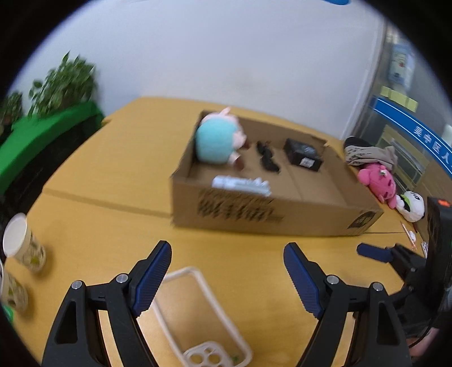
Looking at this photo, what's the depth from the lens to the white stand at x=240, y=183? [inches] Looking through the camera, the white stand at x=240, y=183 is about 12.8in away.
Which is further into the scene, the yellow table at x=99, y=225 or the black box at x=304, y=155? Comparing the black box at x=304, y=155 and the yellow table at x=99, y=225, the more distant object is the black box.
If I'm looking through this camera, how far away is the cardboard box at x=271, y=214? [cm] The distance from the camera to the cardboard box at x=271, y=214 is 24.8cm.
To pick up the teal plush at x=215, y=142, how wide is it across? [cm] The width of the teal plush at x=215, y=142 is 10.6cm.
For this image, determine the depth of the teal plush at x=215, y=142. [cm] Looking through the camera, the teal plush at x=215, y=142 is about 33.3cm away.
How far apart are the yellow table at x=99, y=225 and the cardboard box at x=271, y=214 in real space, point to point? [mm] Going straight from the yellow table at x=99, y=225 to the cardboard box at x=271, y=214 covers 275mm.
